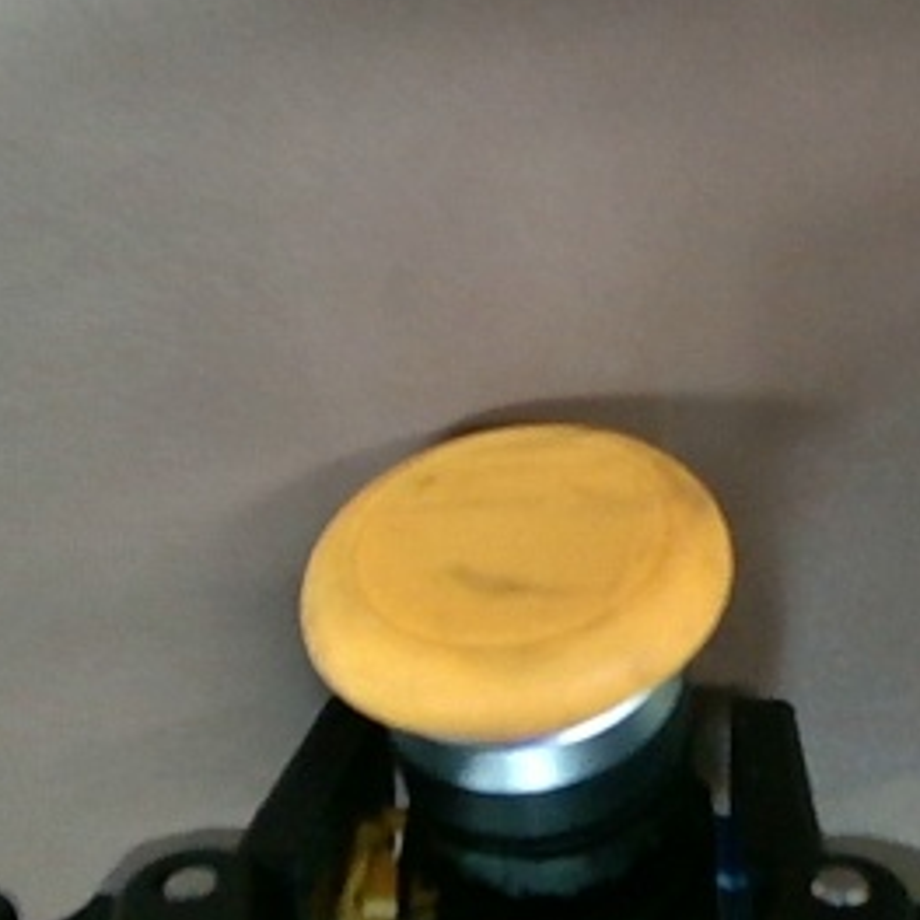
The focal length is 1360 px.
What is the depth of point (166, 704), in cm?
15.6
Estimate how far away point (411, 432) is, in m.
0.143
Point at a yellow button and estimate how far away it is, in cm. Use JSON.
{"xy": [526, 575], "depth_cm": 12.7}
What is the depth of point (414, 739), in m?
0.129
